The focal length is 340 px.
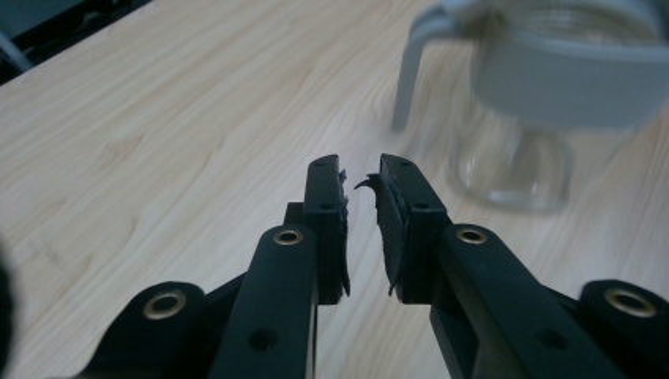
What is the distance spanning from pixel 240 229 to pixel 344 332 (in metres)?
0.087

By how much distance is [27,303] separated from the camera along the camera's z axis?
0.636 feet

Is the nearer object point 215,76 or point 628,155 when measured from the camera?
point 628,155

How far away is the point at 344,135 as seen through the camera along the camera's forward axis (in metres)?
0.244

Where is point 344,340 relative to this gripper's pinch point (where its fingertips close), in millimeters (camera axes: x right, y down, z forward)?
(-5, 66, 54)

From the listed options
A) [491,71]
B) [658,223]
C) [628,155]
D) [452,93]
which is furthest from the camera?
[452,93]

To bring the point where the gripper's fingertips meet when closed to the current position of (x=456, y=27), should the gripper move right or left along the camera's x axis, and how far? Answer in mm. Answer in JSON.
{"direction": "right", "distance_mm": 44}

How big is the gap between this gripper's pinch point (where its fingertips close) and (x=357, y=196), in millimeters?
100

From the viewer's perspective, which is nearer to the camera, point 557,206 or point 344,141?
point 557,206

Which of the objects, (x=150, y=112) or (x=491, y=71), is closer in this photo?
(x=491, y=71)

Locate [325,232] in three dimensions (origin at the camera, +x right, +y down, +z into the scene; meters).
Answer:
(-0.002, 0.010, 0.084)

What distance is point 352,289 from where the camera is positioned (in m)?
0.181

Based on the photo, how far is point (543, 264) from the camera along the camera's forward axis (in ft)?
0.584

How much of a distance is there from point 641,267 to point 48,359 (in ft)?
1.005

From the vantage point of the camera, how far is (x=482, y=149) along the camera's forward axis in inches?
8.80

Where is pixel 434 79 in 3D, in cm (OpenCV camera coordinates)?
(7.8, -8.6, 26.8)

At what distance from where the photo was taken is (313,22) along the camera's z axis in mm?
333

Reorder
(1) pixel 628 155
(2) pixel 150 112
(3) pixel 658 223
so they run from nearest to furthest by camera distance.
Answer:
(3) pixel 658 223
(1) pixel 628 155
(2) pixel 150 112

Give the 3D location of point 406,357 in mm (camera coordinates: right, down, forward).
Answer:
(34, 79, 160)

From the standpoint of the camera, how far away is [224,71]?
0.991 ft

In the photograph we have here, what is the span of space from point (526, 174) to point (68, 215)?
297 millimetres

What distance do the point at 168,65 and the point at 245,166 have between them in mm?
159

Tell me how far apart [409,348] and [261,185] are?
13.1 cm

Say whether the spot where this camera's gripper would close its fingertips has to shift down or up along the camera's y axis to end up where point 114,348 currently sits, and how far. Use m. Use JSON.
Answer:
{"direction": "down", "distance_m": 0.017}

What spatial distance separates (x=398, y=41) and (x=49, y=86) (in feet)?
1.064

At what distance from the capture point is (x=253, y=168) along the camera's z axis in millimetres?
236

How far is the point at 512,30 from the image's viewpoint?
127 millimetres
